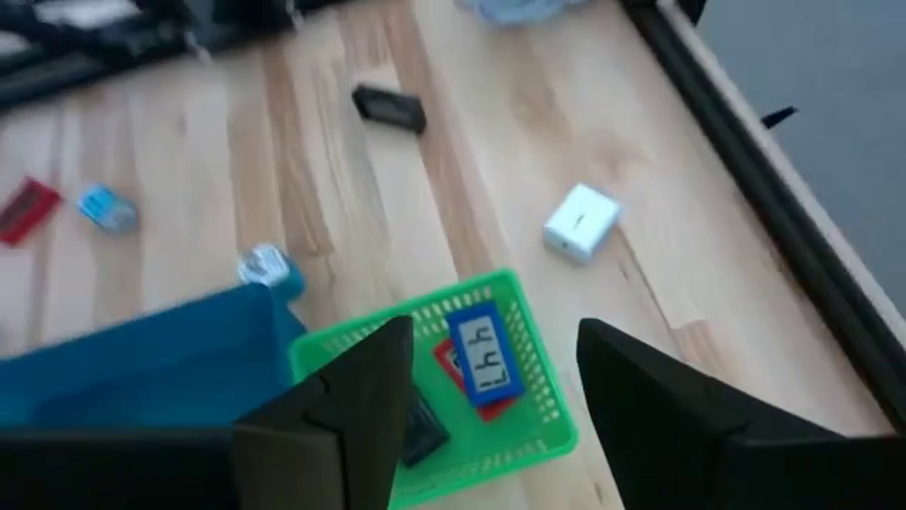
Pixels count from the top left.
Calling sorted(objects, key=lambda o: o.y) on pixel coordinates with y pointing down, which is last, the blue clock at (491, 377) or the white block at (576, 227)?
the blue clock
On a round trip from its current spot to the white block at (576, 227) and back, does the gripper's return leg head left in the camera view?
yes
